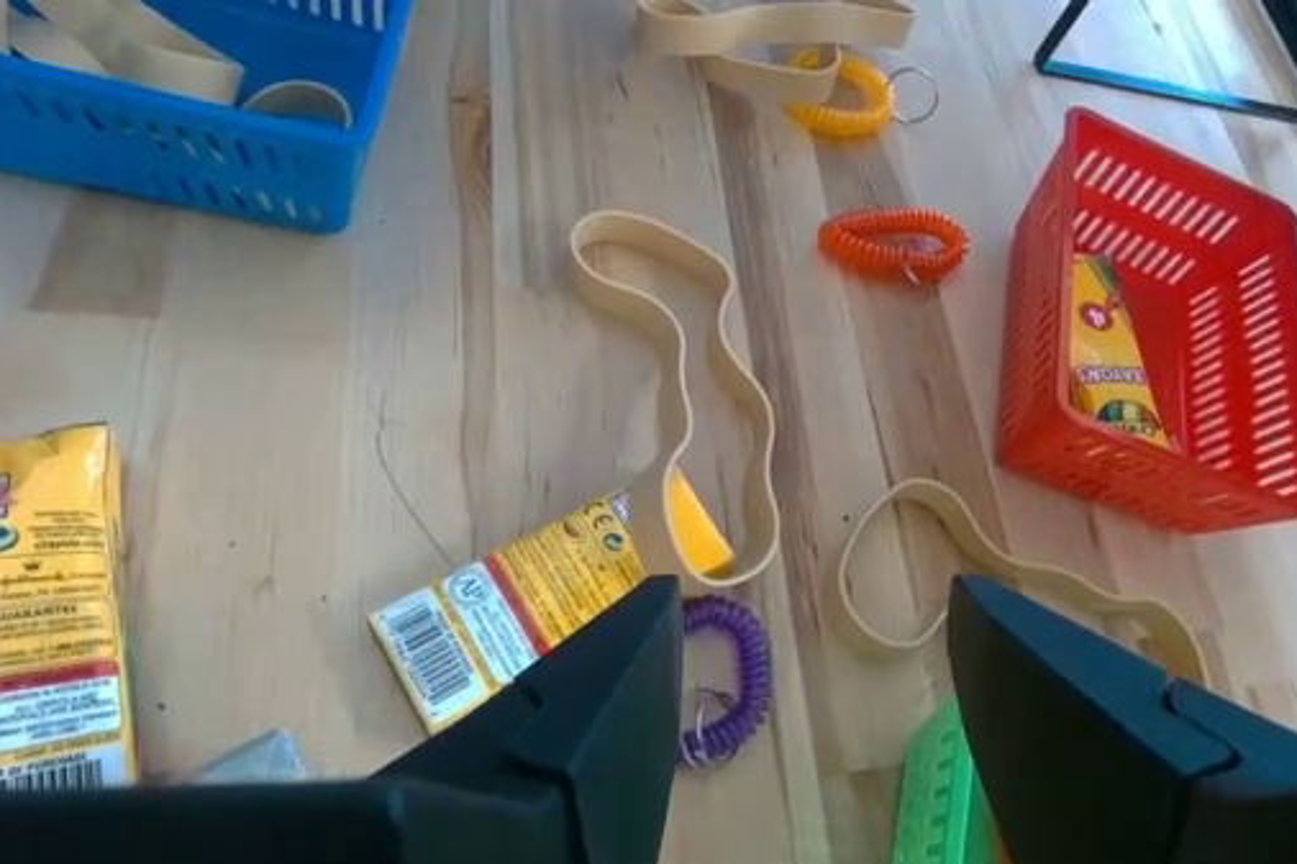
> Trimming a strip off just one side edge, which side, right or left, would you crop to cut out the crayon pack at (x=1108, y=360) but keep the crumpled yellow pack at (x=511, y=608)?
right
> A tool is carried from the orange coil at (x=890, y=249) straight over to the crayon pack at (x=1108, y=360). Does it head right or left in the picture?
right
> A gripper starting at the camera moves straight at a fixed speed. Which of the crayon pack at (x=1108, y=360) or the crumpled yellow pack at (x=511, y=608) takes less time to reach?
the crumpled yellow pack
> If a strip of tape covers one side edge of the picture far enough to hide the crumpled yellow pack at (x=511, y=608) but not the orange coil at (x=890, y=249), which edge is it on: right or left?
left
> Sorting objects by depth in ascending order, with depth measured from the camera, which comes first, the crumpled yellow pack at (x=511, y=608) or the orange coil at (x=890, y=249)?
the crumpled yellow pack
